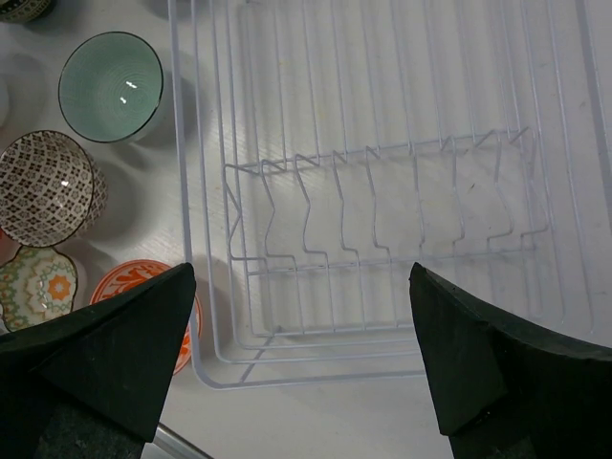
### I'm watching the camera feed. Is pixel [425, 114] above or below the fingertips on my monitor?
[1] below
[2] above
2

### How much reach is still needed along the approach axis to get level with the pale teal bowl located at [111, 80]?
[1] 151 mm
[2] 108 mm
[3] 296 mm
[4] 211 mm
3

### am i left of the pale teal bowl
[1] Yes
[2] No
2

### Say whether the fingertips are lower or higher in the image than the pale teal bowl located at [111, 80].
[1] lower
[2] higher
1

